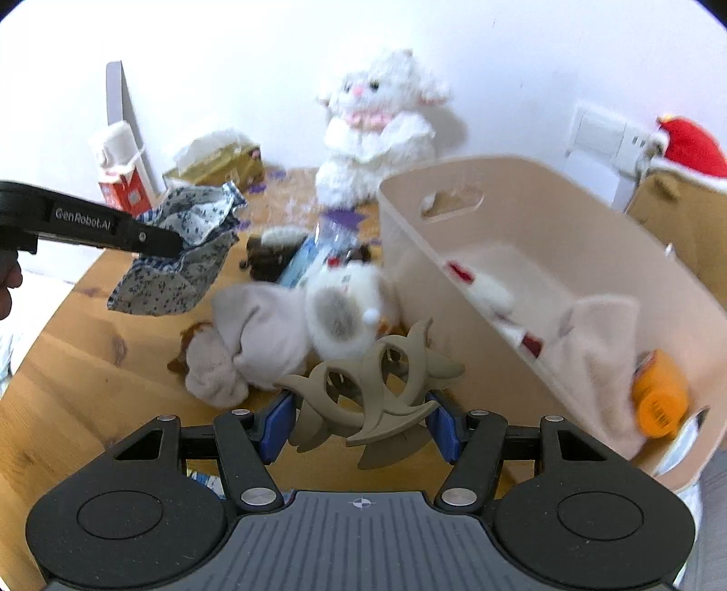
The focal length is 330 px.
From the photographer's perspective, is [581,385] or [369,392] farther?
[581,385]

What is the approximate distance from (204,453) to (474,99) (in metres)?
0.499

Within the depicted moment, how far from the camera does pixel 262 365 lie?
239mm

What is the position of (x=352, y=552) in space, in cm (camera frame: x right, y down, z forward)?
(-0.1, 3.6, 4.3)

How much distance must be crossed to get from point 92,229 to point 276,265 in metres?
0.219

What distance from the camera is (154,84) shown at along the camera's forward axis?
42.1 centimetres

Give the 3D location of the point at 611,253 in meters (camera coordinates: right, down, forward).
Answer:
(0.233, -0.059, 0.247)

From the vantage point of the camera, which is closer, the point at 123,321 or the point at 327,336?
the point at 327,336

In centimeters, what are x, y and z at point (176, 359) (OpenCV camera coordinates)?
(-17.3, 4.0, 28.2)

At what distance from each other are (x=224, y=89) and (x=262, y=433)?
1.856ft

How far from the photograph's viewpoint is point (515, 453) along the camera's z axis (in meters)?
0.082

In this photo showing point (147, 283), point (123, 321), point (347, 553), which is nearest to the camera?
point (347, 553)

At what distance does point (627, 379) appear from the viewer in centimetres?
16.9

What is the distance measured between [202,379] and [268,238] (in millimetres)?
164

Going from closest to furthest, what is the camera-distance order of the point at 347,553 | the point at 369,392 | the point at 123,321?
the point at 347,553 → the point at 369,392 → the point at 123,321

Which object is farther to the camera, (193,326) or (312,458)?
(193,326)

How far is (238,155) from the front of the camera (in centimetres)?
43.9

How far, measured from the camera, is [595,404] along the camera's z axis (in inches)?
6.90

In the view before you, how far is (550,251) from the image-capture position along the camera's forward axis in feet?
1.040

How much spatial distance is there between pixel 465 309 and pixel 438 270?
0.026 meters

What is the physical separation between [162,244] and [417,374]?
0.542ft

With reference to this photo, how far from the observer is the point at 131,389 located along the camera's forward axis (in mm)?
259

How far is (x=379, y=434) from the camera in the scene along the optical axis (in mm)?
115
